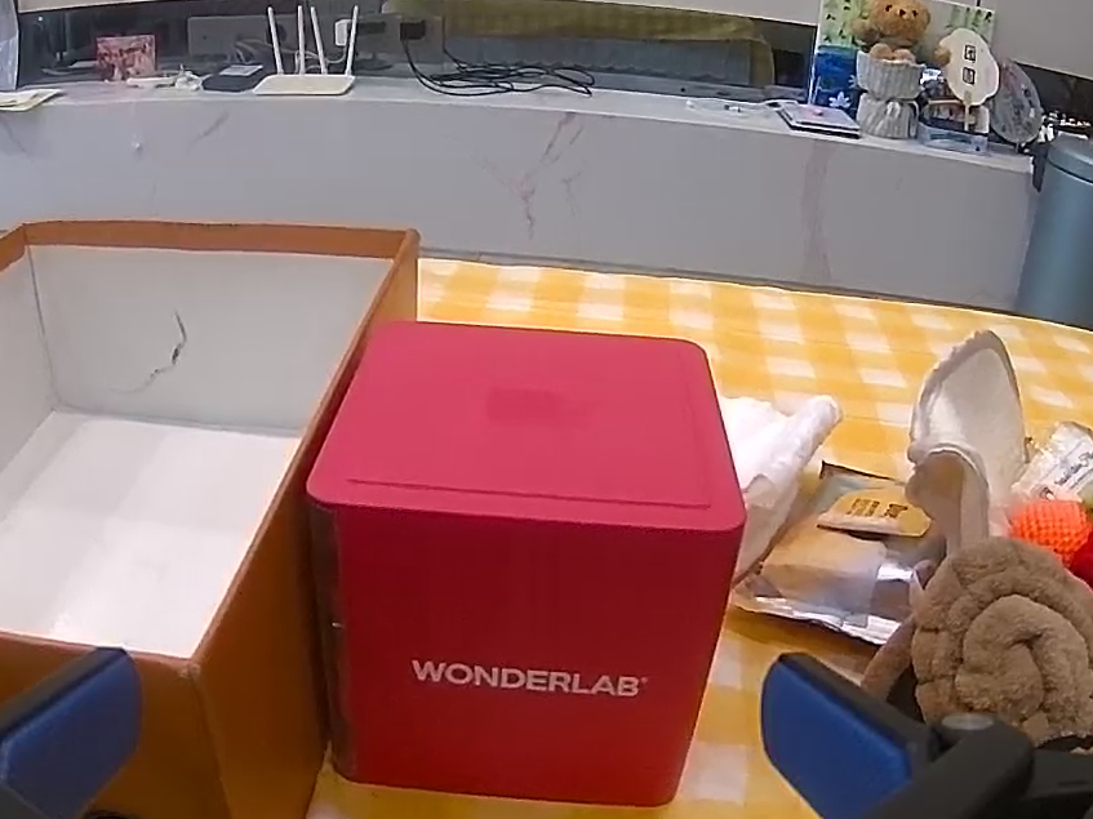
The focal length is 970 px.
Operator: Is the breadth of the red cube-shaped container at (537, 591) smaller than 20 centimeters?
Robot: yes
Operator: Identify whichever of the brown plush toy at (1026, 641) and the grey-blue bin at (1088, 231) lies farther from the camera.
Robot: the grey-blue bin
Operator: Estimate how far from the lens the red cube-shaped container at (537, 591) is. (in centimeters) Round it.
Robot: about 25 centimeters
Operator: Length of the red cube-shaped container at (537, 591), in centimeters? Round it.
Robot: about 16 centimeters
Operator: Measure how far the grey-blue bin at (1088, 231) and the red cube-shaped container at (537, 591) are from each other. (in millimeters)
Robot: about 1666 millimeters
